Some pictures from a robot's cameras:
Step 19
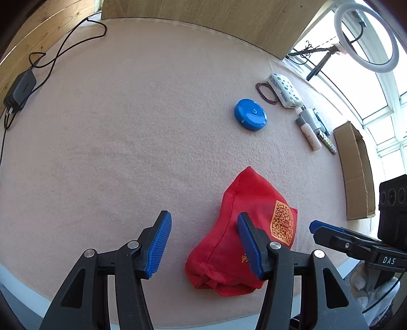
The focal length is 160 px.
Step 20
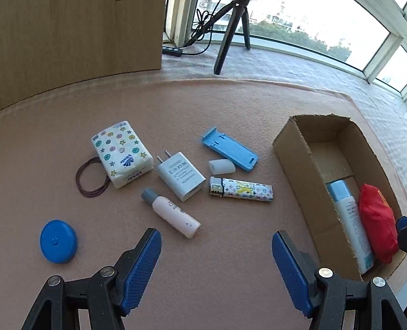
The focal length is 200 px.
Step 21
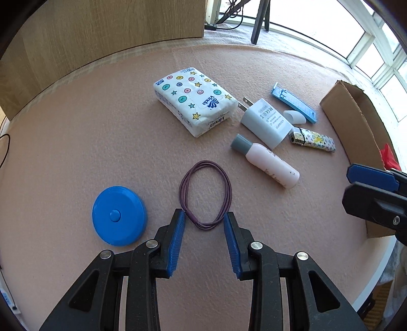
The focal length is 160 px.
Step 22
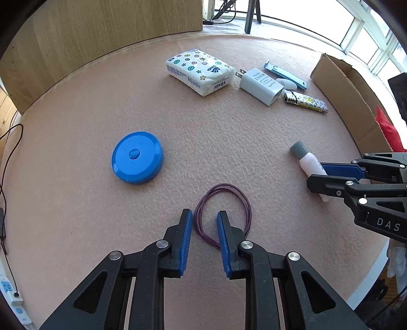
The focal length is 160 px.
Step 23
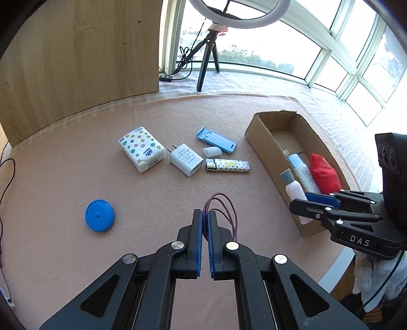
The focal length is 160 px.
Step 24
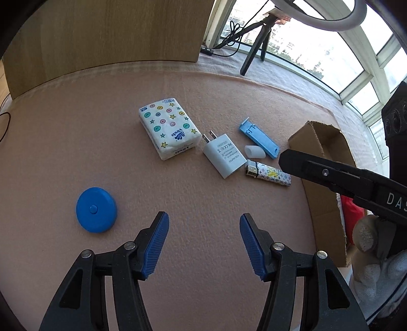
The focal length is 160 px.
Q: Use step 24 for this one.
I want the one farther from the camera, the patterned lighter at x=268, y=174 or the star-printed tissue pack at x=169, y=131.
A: The patterned lighter
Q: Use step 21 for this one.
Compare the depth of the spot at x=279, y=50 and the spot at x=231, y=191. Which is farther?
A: The spot at x=279, y=50
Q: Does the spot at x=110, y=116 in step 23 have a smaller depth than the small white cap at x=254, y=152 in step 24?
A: No
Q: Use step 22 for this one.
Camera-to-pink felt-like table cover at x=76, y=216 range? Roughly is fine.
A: 5 in
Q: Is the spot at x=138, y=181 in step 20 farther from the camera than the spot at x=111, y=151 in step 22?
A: Yes
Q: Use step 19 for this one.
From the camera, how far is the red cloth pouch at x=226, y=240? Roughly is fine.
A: 5 in
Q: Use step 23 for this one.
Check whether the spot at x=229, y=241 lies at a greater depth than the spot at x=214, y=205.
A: No
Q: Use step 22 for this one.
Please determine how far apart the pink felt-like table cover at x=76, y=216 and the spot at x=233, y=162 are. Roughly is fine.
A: 7 in
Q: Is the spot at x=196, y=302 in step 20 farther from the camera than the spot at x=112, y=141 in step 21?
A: Yes
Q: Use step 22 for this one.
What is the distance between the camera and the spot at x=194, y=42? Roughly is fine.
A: 9 in
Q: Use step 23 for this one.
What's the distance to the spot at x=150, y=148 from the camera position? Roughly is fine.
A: 9 in
